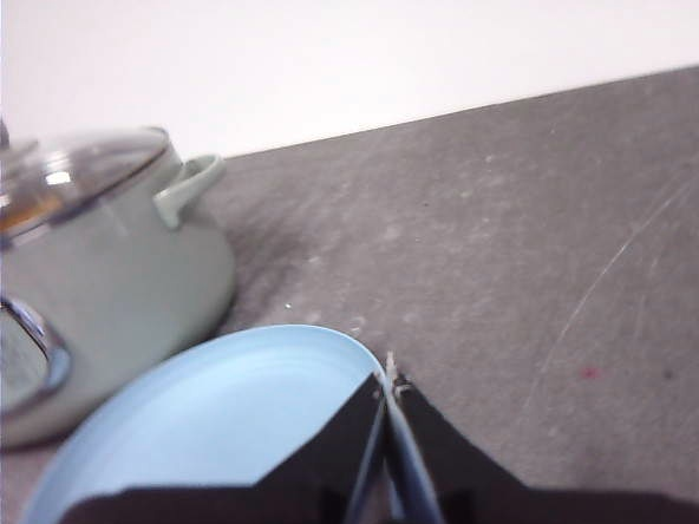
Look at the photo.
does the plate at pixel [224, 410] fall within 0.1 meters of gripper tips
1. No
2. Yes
1
